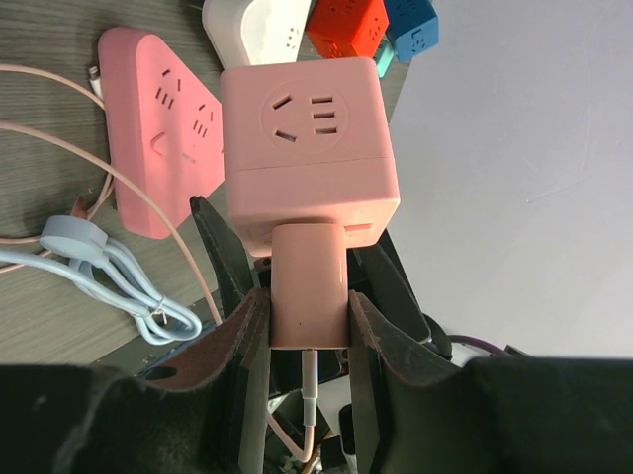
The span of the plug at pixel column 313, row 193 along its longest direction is 10cm.
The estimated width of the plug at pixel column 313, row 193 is 5cm.
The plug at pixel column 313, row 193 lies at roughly 12cm from the camera.
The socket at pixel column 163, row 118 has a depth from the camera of 25cm.
